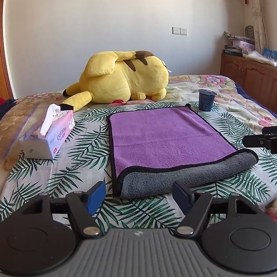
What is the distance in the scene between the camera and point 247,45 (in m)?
1.183

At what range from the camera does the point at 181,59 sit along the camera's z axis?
1.507 metres

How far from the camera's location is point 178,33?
1.346 metres

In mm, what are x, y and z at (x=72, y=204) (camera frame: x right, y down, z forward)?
(-37, 36, 77)

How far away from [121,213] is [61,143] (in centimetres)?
22.7

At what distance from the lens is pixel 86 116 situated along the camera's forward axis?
1.575 ft

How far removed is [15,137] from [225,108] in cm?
79.4

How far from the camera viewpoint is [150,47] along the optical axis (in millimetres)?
1395

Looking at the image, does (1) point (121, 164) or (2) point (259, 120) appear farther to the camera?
(2) point (259, 120)

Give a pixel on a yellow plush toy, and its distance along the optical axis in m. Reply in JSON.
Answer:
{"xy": [125, 78], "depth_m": 0.592}

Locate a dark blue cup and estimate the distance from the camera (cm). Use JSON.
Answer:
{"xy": [207, 100], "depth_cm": 48.1}

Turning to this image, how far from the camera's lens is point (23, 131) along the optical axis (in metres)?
0.431

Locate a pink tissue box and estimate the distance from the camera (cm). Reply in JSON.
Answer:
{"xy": [50, 136], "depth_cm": 29.2}

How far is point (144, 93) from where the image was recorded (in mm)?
641

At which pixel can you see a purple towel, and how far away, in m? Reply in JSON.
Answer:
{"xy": [163, 134], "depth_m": 0.371}

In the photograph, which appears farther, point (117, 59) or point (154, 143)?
point (117, 59)

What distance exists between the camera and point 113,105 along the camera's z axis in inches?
23.14

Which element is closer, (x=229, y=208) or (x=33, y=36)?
(x=229, y=208)

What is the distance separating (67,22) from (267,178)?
1745mm

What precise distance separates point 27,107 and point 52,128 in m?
0.426

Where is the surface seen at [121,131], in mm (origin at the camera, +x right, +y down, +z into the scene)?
(-40, -16, 382)
